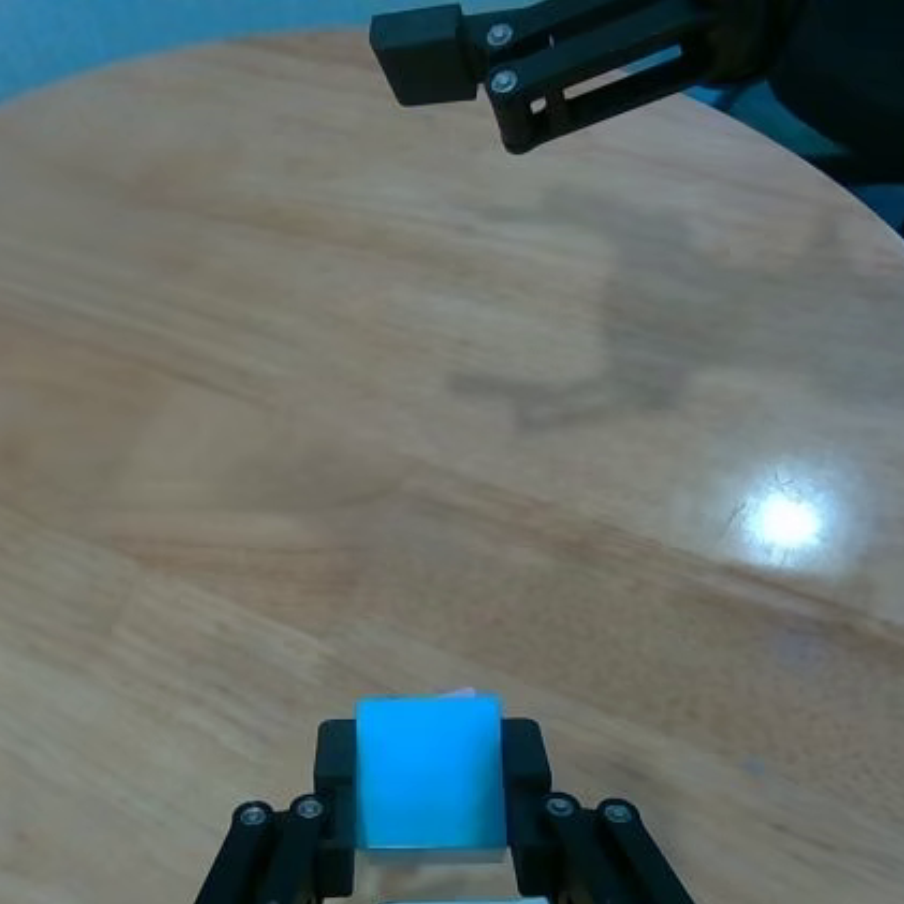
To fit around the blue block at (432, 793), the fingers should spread 1.1 in.
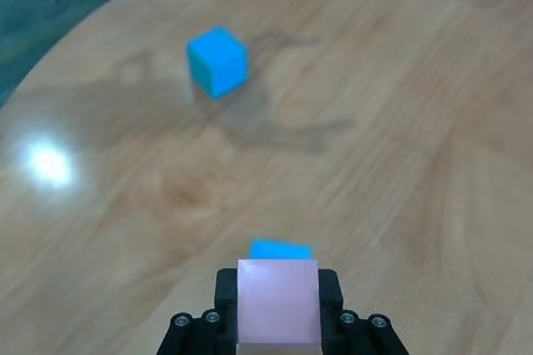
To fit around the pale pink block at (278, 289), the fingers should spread 1.1 in.
